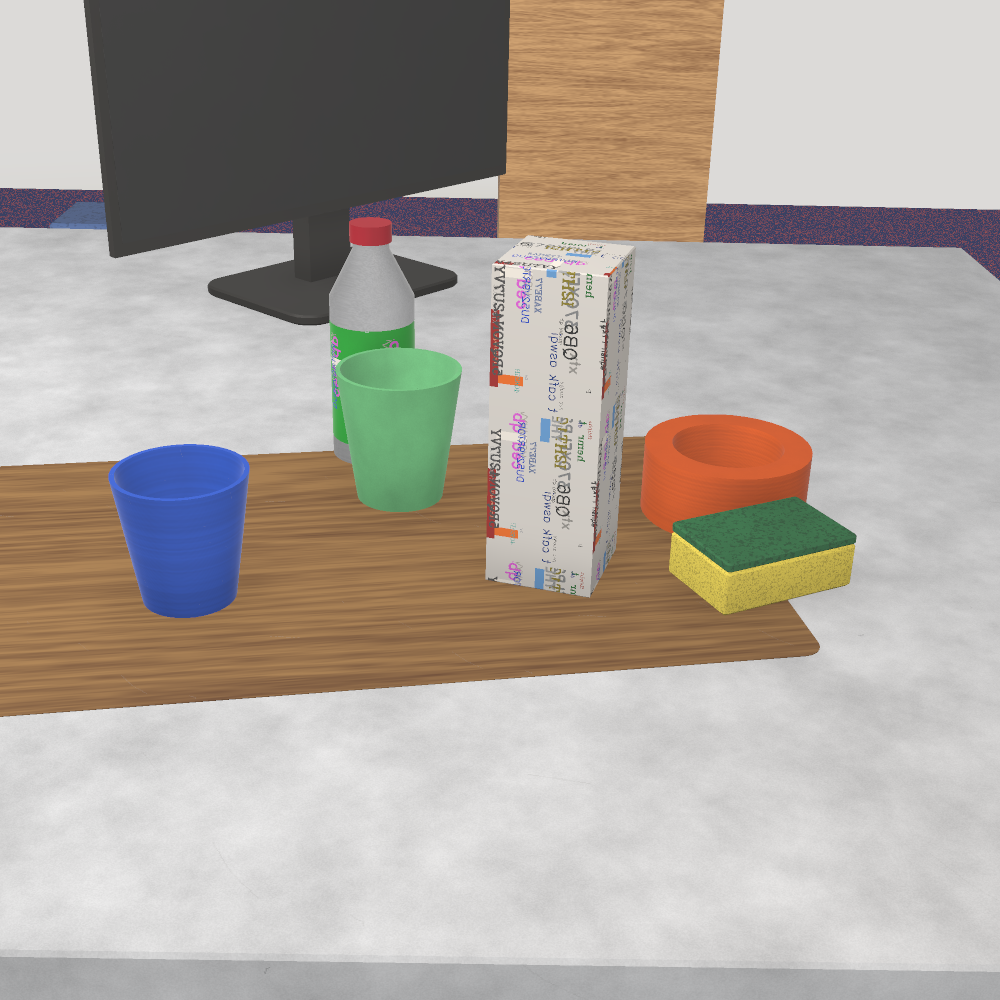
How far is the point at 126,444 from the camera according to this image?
3.377 ft

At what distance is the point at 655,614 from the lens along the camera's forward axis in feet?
2.676

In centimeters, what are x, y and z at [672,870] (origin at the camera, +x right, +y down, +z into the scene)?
(7.7, 16.6, 61.1)

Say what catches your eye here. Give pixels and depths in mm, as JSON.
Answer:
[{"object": "monitor", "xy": [291, 125], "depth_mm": 1297}, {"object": "cup", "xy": [399, 424], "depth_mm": 896}]

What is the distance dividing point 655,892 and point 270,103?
909mm

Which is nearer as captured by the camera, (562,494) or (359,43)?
(562,494)

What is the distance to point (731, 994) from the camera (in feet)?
1.860

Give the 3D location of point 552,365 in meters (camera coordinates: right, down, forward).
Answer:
(0.030, -0.077, 0.776)

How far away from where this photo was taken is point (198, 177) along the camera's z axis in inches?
48.66

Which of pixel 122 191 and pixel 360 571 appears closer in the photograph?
pixel 360 571

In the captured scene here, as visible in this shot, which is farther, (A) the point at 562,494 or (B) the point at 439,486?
(B) the point at 439,486

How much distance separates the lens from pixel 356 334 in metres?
0.960

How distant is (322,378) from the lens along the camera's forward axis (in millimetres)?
1167

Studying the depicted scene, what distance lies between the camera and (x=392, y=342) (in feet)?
3.170

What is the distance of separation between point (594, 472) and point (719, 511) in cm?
13.1

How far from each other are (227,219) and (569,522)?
61.3cm

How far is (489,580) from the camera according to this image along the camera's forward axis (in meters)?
0.849

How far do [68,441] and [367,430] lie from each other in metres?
0.271
